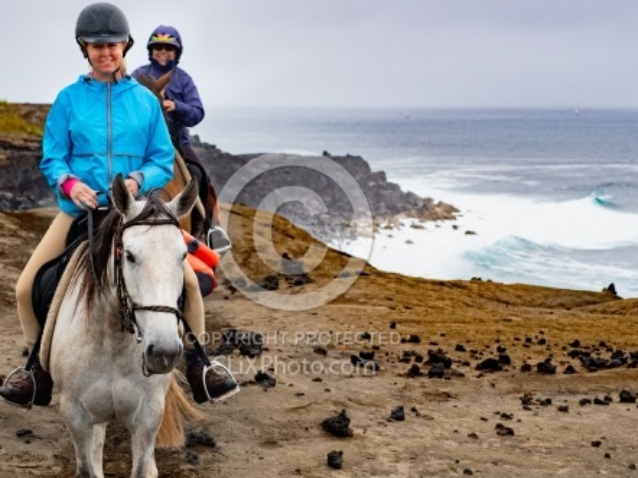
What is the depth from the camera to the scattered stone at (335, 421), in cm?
885.2
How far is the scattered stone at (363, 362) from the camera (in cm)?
1184.8
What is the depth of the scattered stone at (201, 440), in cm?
819.5
